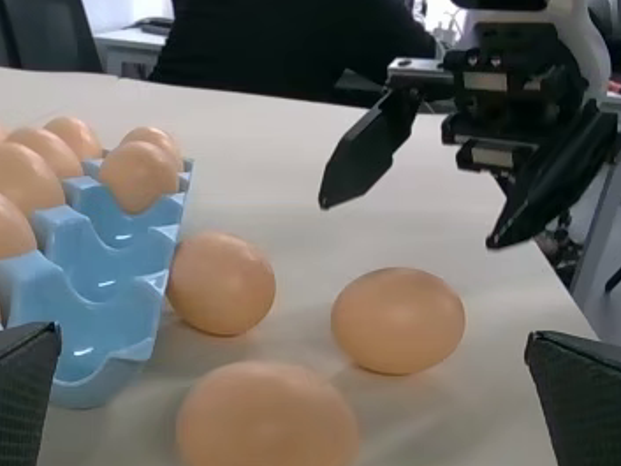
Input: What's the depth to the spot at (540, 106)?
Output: 30.6 centimetres
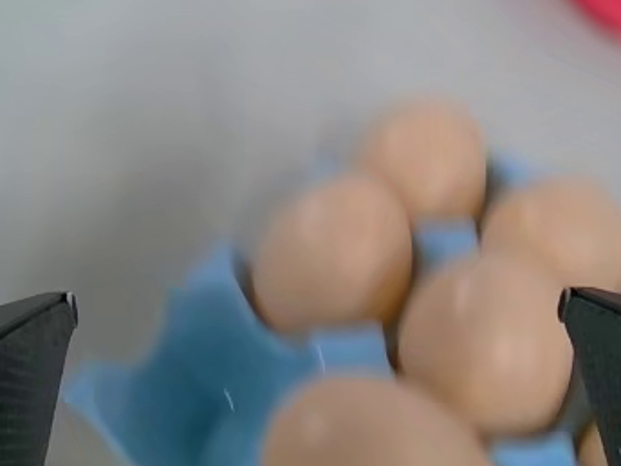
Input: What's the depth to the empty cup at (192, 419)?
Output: 17.0 centimetres
